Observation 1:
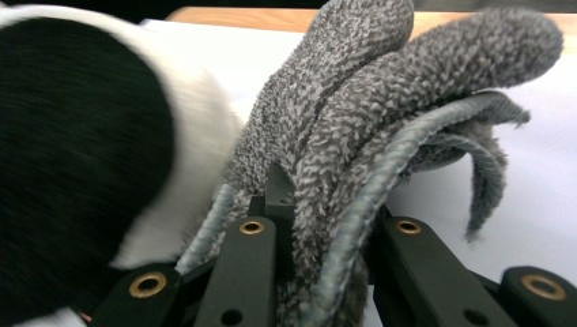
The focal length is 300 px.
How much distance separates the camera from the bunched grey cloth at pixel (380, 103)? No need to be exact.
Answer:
About 73 millimetres from the camera.
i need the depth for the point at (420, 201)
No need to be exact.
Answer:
Estimated at 160 millimetres.
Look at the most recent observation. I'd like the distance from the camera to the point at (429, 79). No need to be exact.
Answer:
Looks like 72 millimetres.
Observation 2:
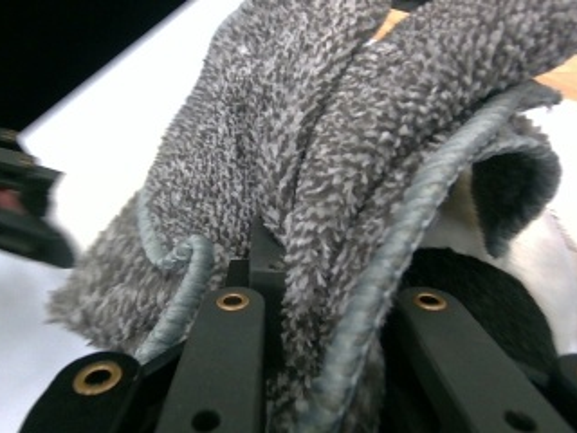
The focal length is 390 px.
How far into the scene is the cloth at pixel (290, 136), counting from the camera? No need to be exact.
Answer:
The depth is 85 millimetres.
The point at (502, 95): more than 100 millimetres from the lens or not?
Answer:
nope
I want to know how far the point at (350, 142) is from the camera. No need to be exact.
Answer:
Looks like 76 millimetres.
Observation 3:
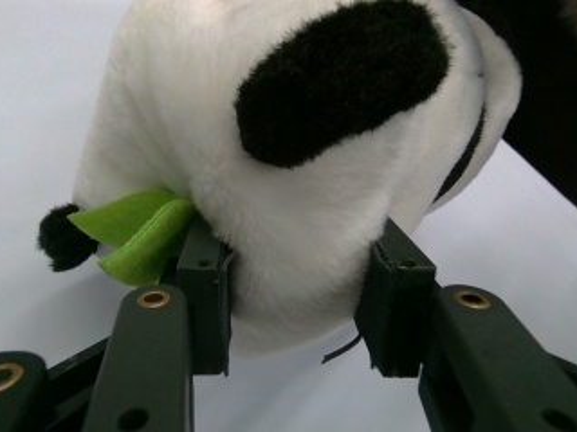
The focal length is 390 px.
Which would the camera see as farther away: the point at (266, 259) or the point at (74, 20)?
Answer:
The point at (74, 20) is the farther one.
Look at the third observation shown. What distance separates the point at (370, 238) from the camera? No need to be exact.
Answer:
That's 88 millimetres.
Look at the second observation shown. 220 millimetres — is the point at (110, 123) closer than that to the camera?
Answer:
nope
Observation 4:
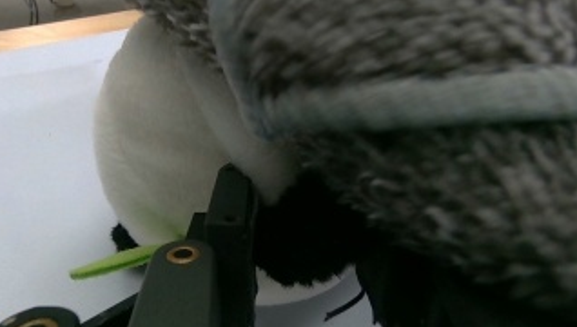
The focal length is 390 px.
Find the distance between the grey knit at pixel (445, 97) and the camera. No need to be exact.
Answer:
I'd estimate 72 millimetres.
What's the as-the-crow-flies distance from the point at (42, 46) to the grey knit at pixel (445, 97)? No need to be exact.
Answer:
Looks like 287 millimetres.
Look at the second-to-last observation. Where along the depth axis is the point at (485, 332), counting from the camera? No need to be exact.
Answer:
About 64 millimetres.
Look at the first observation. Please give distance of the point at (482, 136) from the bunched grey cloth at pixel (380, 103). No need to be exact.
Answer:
Roughly 34 millimetres.
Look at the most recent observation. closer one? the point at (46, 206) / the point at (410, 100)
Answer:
It's the point at (410, 100).
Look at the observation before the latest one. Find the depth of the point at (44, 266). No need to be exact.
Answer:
Around 160 millimetres.
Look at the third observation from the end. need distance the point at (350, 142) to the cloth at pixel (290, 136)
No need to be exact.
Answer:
Close to 15 millimetres.
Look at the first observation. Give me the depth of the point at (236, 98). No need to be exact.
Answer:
269 millimetres or so.
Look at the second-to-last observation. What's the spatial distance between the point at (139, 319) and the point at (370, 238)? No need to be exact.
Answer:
Looks like 51 millimetres.
